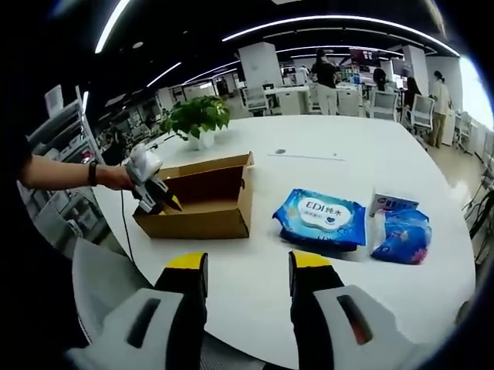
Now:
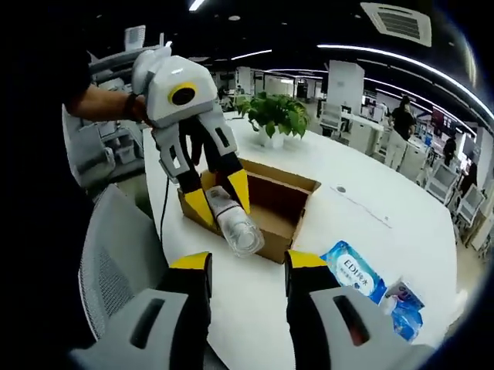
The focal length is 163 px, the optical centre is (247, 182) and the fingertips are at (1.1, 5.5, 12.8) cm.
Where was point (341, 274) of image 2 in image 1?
[307, 216]
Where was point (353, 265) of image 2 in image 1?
[317, 204]
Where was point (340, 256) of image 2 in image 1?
[299, 202]
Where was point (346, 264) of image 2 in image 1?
[309, 205]
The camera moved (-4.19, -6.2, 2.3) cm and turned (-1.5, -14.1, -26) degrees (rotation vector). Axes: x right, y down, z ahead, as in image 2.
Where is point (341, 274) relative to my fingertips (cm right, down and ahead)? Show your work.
Match in image 1: (307, 216)
Lens distortion: too large to triangulate
Depth by eye ≈ 23.6 cm
Right of the camera ≈ 17.9 cm
Down from the camera ≈ 17.7 cm
From the fingertips = (right, down, depth) − fingertips = (17.9, 17.7, 23.6) − (1.1, 5.5, 12.8) = (16.8, 12.2, 10.8) cm
Between the fingers? no
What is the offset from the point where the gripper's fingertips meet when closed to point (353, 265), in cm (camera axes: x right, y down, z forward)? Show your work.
Match in image 1: (317, 204)
Lens distortion: too large to triangulate
Depth by eye ≈ 24.8 cm
Right of the camera ≈ 21.6 cm
Down from the camera ≈ 17.1 cm
From the fingertips = (right, down, depth) − fingertips = (21.6, 17.1, 24.8) − (1.1, 5.5, 12.8) = (20.5, 11.6, 12.0) cm
Between the fingers? no
